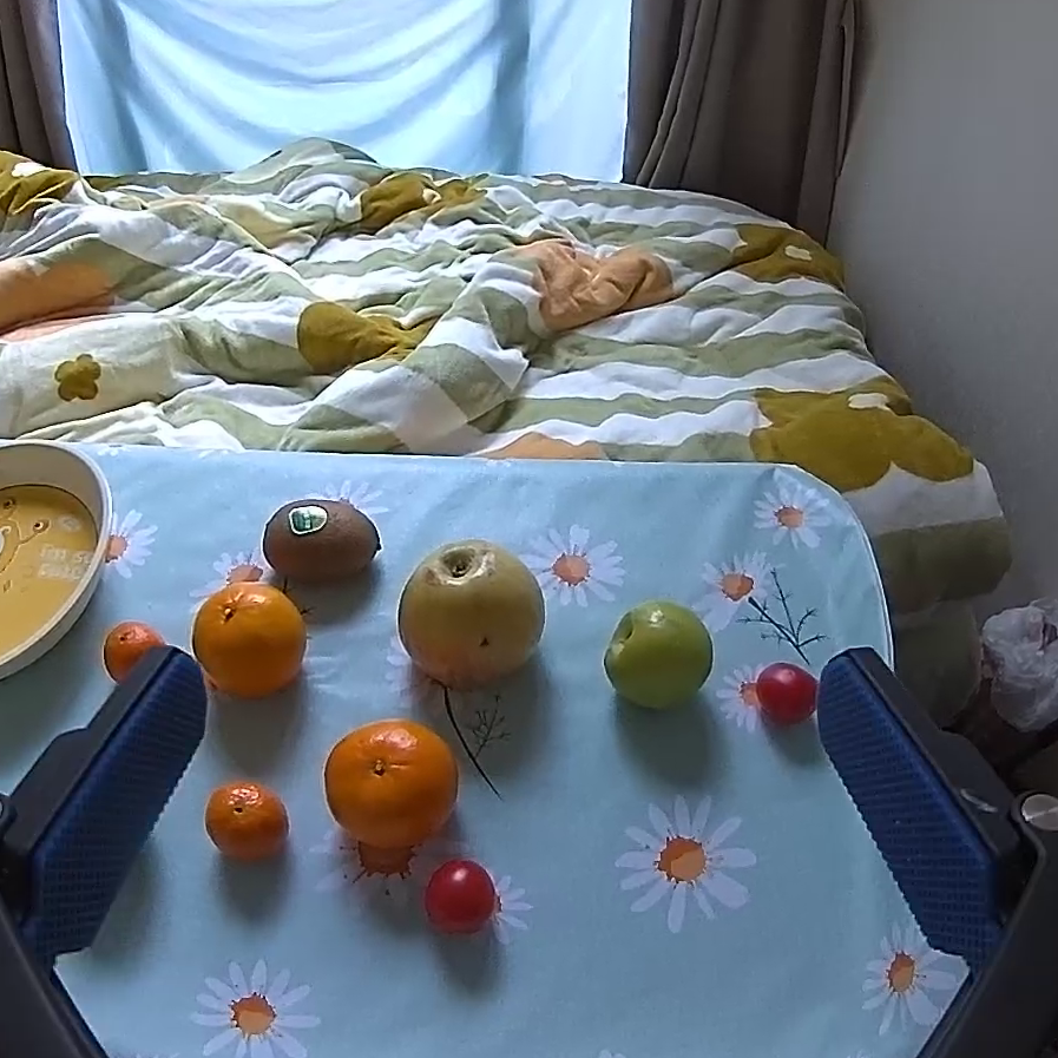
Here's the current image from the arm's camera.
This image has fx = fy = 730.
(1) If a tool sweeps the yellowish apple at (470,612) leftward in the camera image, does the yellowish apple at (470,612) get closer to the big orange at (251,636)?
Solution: Yes
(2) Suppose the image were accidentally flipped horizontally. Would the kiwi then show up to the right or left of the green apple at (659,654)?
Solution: Right
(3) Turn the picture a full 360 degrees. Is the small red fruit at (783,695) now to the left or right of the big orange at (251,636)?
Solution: Right
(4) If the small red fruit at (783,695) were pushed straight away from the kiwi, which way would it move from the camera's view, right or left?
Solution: Right
